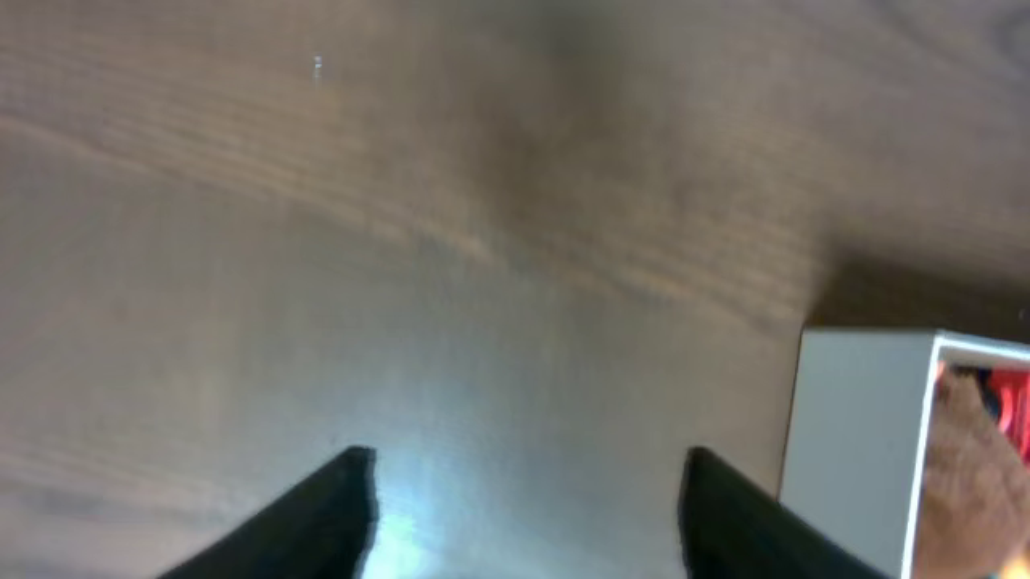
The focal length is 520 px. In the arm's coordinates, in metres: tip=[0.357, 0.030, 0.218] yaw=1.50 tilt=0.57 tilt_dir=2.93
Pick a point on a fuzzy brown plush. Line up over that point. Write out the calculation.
Fuzzy brown plush: at (974, 504)
Spot straight below the gripper: (482, 383)
Gap right in the image: about 0.232 m
Gap up in the image: about -0.050 m
Image right, in the arm's axes = (cos(yaw), sin(yaw)) = (cos(1.50), sin(1.50)) = (0.071, 0.997)
Image up, in the arm's axes = (-sin(yaw), cos(yaw)) = (-0.997, 0.071)
Move = gap right * image right + gap up * image up = 0.232 * (0.071, 0.997) + (-0.050) * (-0.997, 0.071) = (0.066, 0.228) m
Goal = tip + move = (0.357, 0.030) + (0.066, 0.228) = (0.423, 0.258) m
Distance to move = sqrt(0.066^2 + 0.228^2) = 0.237 m
Lined up before the move (within 0.02 m)? 0.237 >= 0.02, so no
